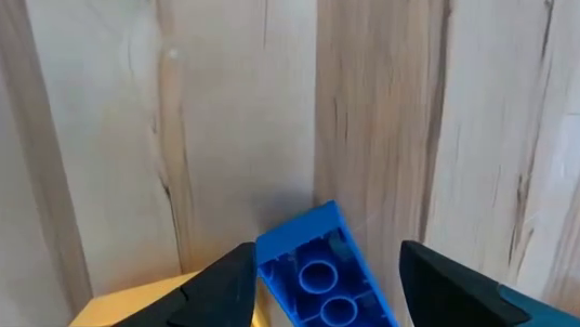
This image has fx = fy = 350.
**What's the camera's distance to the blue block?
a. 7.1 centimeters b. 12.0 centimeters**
b

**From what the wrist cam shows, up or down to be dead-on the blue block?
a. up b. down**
b

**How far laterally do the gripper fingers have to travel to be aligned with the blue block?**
Right: 0.3 centimeters

